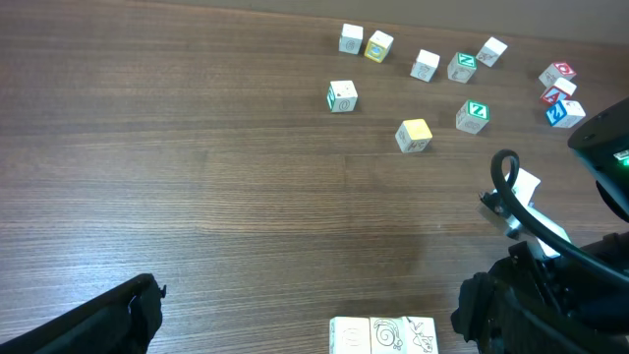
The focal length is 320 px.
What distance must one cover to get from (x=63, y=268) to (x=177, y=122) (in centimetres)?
19.0

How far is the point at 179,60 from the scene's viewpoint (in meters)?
0.44

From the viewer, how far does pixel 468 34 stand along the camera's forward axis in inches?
22.38

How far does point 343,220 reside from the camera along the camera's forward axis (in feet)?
1.15

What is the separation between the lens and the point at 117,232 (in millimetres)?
310

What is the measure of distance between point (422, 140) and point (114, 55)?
16.53 inches

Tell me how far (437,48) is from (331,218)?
0.37 metres

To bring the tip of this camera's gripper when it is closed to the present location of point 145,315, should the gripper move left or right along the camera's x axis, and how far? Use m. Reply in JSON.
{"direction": "left", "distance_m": 0.046}

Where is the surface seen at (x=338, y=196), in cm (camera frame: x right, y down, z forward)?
(2.6, 2.1, 36.6)

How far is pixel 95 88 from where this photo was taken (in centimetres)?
39.3

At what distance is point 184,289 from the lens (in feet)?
0.96

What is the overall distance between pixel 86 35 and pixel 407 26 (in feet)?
1.63

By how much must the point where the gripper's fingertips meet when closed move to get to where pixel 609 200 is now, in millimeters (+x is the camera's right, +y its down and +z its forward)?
(178, -21, 94)

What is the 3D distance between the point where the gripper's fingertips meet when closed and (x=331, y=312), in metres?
0.23

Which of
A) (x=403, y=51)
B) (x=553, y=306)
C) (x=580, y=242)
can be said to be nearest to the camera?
(x=553, y=306)

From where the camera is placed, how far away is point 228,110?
40.5cm

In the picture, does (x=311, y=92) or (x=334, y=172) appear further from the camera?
(x=311, y=92)

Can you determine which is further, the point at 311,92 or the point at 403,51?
the point at 403,51

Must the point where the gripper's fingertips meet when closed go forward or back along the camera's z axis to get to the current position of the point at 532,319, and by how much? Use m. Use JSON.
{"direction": "back", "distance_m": 0.026}

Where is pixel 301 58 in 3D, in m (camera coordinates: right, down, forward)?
(-0.022, -0.178, 0.474)

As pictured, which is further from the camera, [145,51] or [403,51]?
[403,51]

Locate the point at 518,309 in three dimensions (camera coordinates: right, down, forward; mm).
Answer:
(47, 31, 74)

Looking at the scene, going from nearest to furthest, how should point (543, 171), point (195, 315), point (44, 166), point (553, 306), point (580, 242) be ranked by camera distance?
point (553, 306) → point (195, 315) → point (44, 166) → point (580, 242) → point (543, 171)

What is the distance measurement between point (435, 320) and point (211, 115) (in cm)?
34.1

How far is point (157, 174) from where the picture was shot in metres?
0.35

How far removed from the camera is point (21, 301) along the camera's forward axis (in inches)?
10.65

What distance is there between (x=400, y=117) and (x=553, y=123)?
0.24 m
